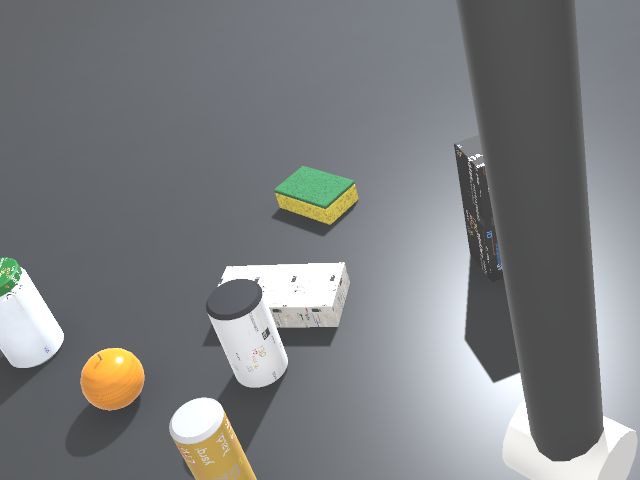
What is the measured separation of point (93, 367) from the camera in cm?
90.6

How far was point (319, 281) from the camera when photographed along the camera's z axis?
3.217 ft

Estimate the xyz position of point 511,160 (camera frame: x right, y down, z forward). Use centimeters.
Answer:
(9.9, -4.1, 39.8)

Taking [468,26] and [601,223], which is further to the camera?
[601,223]

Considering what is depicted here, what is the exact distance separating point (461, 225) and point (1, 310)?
24.06 inches

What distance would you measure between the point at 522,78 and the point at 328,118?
1032 millimetres

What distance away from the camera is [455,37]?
4.979 feet

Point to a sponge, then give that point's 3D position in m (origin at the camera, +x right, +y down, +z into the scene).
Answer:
(316, 194), at (-0.005, -0.067, 1.137)

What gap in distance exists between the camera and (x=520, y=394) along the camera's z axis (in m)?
0.82

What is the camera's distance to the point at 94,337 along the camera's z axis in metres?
1.06

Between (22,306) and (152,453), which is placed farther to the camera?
(22,306)

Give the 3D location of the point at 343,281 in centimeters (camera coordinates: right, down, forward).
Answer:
(3.0, 5.3, 99.1)

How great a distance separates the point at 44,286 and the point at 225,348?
43.5 cm

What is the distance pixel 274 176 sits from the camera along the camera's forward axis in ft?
4.17

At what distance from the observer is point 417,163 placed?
47.41 inches

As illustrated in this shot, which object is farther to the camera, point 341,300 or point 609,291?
point 341,300

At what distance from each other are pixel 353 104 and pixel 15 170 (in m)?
0.68

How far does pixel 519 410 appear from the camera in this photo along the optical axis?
0.60 m
